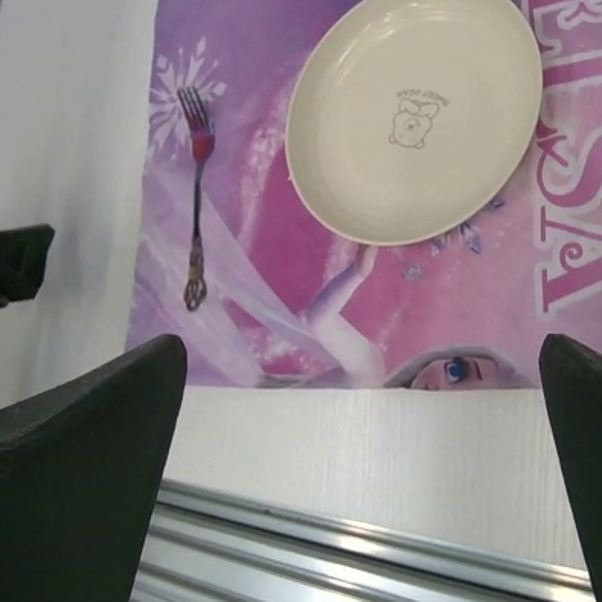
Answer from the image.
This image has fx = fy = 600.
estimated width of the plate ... 19.7 cm
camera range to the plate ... 43.6 cm
